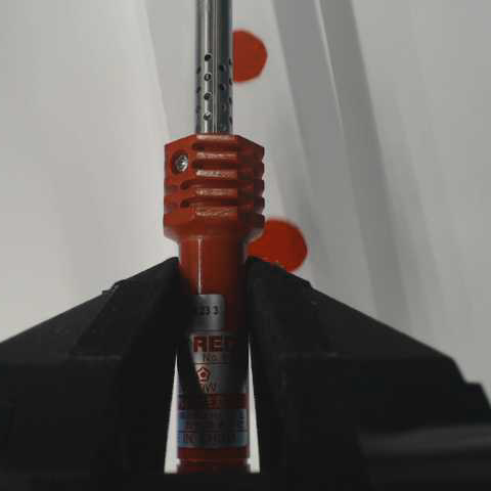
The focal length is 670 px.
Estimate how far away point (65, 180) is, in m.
0.233
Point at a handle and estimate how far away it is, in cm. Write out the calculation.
Location: (213, 267)
Edges: (170, 236), (255, 236)
Size in the image = 255 − 170 = 85 px
Real size ≈ 2.0 cm
Depth = focal length × real size ÷ size in the image = 670 × 2.0 ÷ 85 = 15.8 cm
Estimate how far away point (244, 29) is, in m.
0.212
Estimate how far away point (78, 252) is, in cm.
23.2
